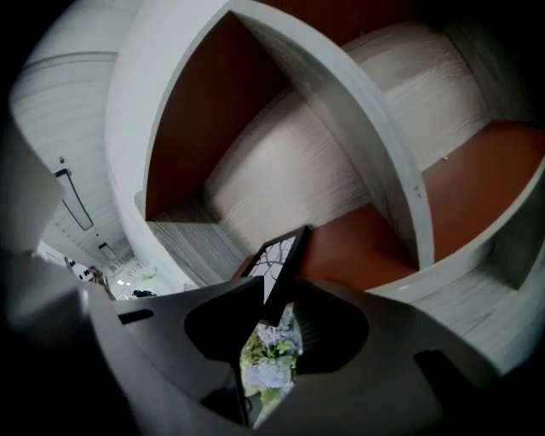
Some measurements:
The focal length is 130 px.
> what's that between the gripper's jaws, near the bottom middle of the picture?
it looks like pale purple-blue flowers with green leaves.
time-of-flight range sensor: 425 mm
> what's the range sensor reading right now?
425 mm
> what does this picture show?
a fisheye view from a gripper in front of a pale shelving unit with reddish-brown surfaces, with a black-framed picture by the jaws and some flowers showing below.
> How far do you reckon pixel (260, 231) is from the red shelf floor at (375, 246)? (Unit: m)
0.207
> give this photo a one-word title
shelves
